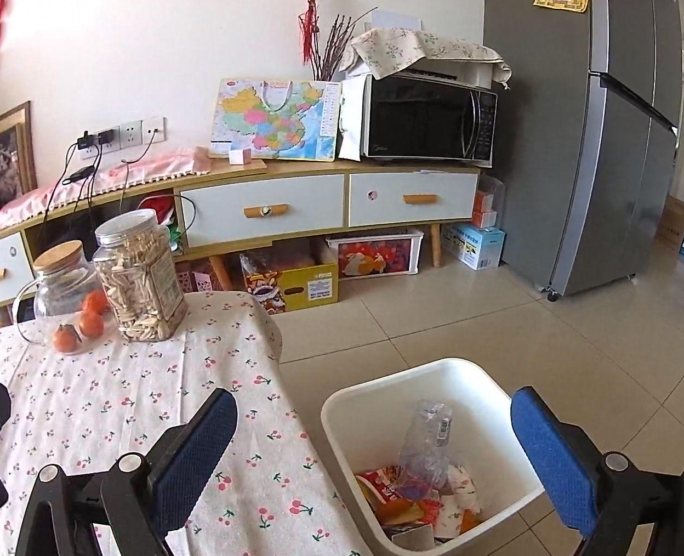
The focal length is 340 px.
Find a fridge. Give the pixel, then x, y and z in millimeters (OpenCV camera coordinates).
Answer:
[593,131], at (758, -472, 757)

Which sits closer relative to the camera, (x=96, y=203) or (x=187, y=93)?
(x=96, y=203)

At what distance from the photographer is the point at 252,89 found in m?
0.98

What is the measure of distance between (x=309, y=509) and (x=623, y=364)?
3.351 ft

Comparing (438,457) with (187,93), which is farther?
(187,93)

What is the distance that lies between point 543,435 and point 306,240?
1.20 m

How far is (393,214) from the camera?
3.523ft

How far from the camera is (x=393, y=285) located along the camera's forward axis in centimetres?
114.9

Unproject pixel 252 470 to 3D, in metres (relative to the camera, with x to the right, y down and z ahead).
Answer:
(-0.079, 0.159, 0.245)

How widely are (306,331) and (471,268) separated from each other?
28.73 inches

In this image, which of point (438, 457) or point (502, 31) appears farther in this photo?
point (502, 31)

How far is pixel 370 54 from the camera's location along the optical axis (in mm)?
757

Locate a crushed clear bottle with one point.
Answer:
(425, 446)

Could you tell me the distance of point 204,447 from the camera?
0.08 m

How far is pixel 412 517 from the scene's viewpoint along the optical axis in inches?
15.72

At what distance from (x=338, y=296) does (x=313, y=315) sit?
0.13 meters

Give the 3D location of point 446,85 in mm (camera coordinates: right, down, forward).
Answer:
(299, -589, 869)

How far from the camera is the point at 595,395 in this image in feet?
2.15

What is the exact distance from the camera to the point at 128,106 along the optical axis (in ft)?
2.89
